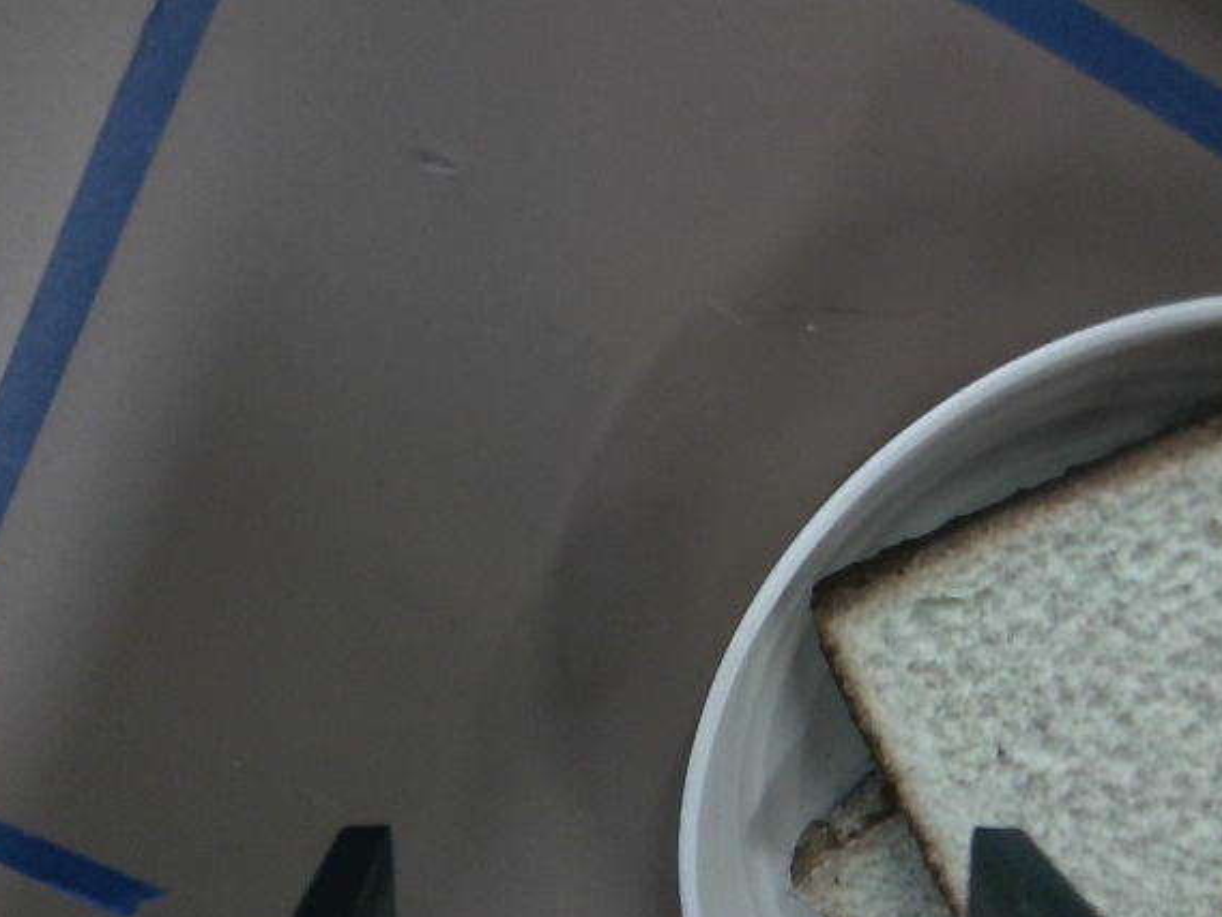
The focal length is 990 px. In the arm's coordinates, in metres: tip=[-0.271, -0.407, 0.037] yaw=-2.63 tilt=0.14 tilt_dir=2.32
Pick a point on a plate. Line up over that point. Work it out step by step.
Plate: pixel (778, 752)
Where the gripper would land: (649, 727)
Error right in the image: about 0.026 m
Error up in the image: about -0.004 m
Image right, in the arm's axes = (cos(yaw), sin(yaw)) = (cos(-2.63), sin(-2.63)) = (-0.872, -0.490)
Image up, in the arm's axes = (-sin(yaw), cos(yaw)) = (0.490, -0.872)
Move = error right * image right + error up * image up = 0.026 * (-0.872, -0.490) + (-0.004) * (0.490, -0.872) = (-0.025, -0.009) m
Goal = tip + move = (-0.271, -0.407) + (-0.025, -0.009) = (-0.296, -0.416) m
Length of the move = sqrt((-0.025)^2 + (-0.009)^2) = 0.027 m
Lined up to begin with (within 0.02 m)? 0.027 >= 0.02, so no
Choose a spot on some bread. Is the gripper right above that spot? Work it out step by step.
Bread: pixel (1055, 666)
Where the gripper would land: (649, 727)
Error right in the image: about 0.070 m
Error up in the image: about 0.023 m
Image right, in the arm's axes = (cos(yaw), sin(yaw)) = (cos(-2.63), sin(-2.63)) = (-0.872, -0.490)
Image up, in the arm's axes = (-sin(yaw), cos(yaw)) = (0.490, -0.872)
Move = error right * image right + error up * image up = 0.070 * (-0.872, -0.490) + 0.023 * (0.490, -0.872) = (-0.050, -0.054) m
Goal = tip + move = (-0.271, -0.407) + (-0.050, -0.054) = (-0.321, -0.461) m
Length of the move = sqrt((-0.050)^2 + (-0.054)^2) = 0.074 m
Lined up (within 0.02 m)? 0.074 >= 0.02, so no
